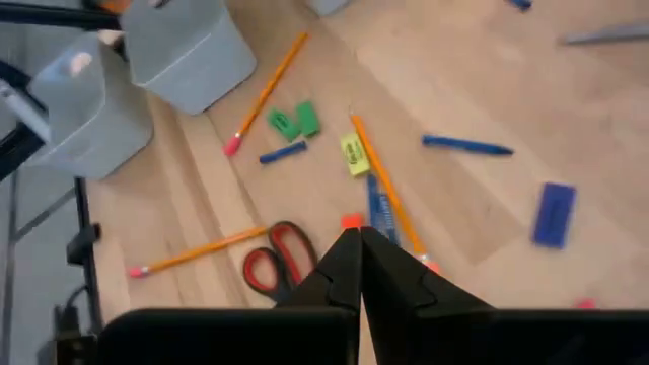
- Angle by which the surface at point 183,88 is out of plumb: 5°
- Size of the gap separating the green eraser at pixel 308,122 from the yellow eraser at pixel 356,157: 0.032 m
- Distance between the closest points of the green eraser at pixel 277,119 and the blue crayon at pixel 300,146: 0.010 m
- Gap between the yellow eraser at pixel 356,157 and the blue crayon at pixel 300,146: 0.041 m
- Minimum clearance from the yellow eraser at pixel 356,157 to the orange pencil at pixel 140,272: 0.103 m
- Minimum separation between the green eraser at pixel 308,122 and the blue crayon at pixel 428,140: 0.110 m
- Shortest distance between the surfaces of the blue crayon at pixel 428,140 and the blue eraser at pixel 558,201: 0.036 m
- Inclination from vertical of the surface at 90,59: 14°
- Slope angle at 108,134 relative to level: 85°
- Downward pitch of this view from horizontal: 58°
